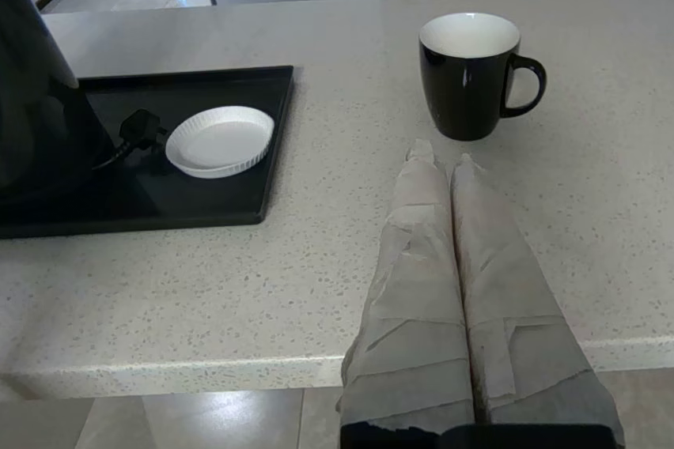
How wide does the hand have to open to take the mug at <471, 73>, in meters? 0.095
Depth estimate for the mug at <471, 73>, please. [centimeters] 42.7
